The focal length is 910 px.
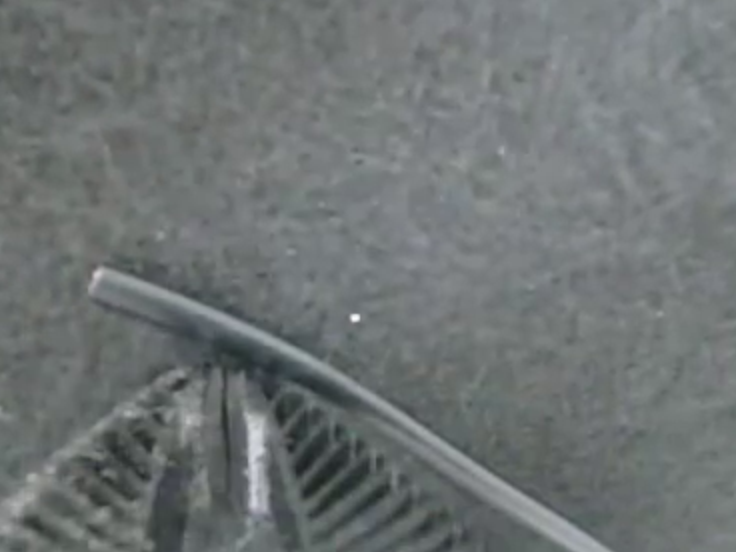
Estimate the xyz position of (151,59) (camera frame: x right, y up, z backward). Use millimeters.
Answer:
(-25, 25, -103)

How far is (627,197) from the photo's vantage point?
116mm

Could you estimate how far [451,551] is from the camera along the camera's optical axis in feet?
0.308

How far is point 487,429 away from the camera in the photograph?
0.124 meters

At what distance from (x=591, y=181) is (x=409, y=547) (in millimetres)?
50

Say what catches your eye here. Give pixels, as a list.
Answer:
- cord (473,485)

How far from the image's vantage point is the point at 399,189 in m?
0.112

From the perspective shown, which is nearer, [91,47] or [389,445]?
[91,47]

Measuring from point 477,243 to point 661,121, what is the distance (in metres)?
0.026

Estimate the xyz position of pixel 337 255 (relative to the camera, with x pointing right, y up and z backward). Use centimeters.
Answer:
(-0.4, 0.3, -11.3)

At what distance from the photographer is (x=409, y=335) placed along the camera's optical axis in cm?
11.8

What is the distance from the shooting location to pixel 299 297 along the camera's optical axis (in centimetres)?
11.5

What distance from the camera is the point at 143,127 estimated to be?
0.345 feet

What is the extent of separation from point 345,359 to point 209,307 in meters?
0.019

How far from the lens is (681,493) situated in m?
0.128
